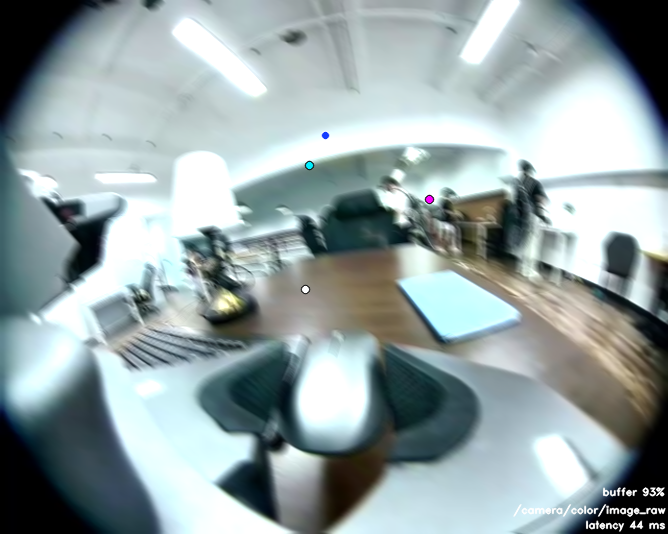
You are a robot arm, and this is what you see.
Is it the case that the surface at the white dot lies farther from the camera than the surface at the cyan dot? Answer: no
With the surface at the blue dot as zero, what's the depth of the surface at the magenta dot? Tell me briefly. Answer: 321 cm, approximately.
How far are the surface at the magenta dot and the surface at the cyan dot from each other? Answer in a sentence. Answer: I get 527 cm.
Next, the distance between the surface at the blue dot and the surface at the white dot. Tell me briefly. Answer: Just about 306 cm.
